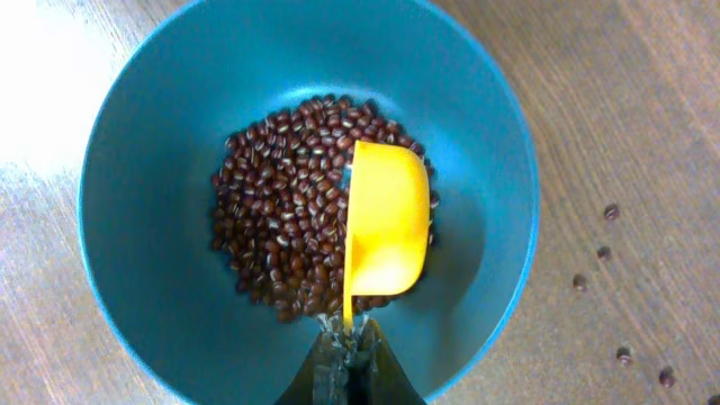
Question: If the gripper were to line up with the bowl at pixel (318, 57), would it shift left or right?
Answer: left

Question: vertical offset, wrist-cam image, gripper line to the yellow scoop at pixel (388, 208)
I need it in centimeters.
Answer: up by 1.3

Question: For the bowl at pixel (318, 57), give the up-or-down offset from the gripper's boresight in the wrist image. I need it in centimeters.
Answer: up by 6.1

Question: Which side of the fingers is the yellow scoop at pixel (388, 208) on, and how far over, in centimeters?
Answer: right by 1.1

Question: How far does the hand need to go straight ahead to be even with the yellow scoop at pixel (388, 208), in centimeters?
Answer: 4.9

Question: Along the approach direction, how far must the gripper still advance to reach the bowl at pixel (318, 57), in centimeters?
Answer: 11.3

